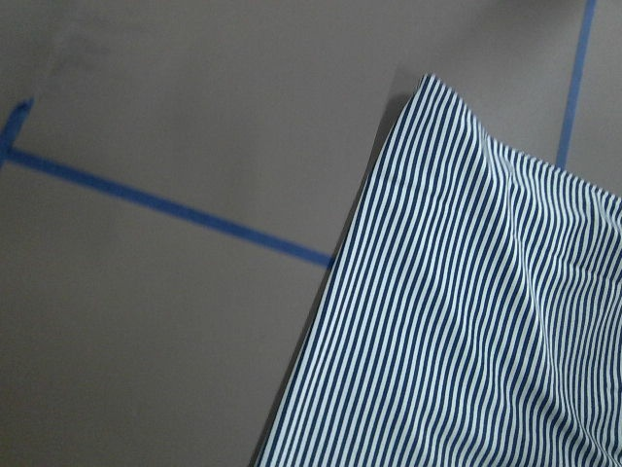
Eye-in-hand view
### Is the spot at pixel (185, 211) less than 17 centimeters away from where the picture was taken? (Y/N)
N

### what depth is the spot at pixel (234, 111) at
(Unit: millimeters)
327 millimeters

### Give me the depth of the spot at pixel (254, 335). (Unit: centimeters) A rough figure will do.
31 centimeters

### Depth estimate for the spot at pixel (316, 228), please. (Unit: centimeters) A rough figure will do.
33 centimeters

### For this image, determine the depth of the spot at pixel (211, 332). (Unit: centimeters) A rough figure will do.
30 centimeters

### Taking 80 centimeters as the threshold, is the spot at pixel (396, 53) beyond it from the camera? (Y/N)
N

